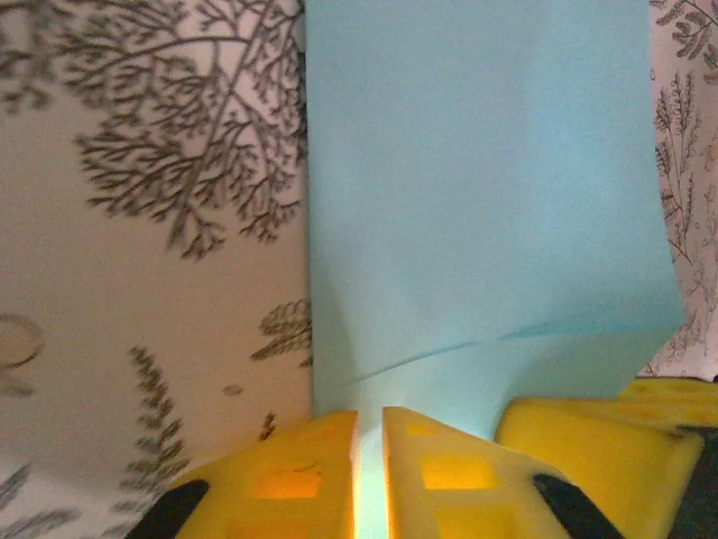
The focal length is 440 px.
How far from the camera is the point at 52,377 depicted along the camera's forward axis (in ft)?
0.199

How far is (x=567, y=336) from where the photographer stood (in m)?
0.140

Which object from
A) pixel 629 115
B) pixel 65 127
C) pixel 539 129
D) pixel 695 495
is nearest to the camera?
pixel 65 127

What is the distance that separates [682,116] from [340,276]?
0.148m

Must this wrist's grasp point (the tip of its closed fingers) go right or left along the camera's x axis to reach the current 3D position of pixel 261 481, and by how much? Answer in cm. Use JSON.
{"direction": "left", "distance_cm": 1.7}

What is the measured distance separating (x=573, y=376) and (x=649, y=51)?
0.101 m

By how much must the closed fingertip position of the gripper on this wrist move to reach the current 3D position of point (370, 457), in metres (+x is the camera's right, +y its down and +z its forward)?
(0.000, 0.006, 0.001)

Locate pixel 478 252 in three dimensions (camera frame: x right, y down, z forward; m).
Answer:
(0.028, -0.004, 0.107)

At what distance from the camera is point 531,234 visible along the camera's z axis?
118 mm

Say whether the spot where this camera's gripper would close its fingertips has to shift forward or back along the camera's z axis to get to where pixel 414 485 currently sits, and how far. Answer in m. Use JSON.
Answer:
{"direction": "back", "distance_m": 0.032}

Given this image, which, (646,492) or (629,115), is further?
(629,115)

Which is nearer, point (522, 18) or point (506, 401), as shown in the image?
point (522, 18)

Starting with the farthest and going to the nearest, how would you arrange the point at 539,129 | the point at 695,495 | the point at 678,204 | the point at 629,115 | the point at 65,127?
the point at 678,204 > the point at 629,115 > the point at 539,129 > the point at 695,495 > the point at 65,127

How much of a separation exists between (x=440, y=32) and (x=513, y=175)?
0.130ft

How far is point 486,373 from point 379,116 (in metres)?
0.074

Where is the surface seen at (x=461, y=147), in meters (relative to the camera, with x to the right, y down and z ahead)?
(0.022, -0.027, 0.096)

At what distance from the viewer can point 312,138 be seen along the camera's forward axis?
0.246 feet

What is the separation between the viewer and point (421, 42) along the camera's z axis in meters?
0.083

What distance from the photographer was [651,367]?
0.635 ft

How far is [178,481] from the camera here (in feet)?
0.214

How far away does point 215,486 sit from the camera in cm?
6.3

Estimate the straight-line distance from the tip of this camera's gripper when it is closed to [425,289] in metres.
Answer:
0.033

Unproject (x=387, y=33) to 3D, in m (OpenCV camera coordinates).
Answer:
(0.004, -0.043, 0.079)

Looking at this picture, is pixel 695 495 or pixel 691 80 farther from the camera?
pixel 691 80

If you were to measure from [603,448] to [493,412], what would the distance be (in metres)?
0.033

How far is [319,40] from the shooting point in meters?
0.072

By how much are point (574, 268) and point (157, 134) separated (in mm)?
122
